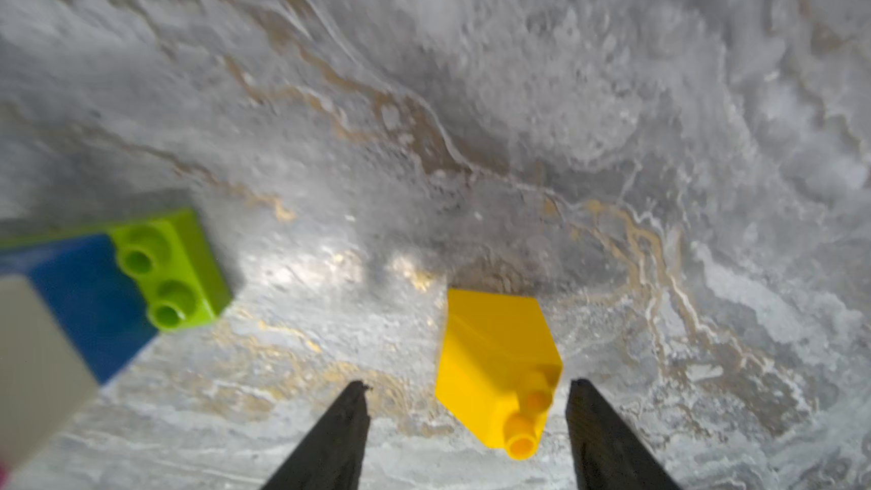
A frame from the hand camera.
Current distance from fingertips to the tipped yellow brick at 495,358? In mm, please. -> about 14 millimeters
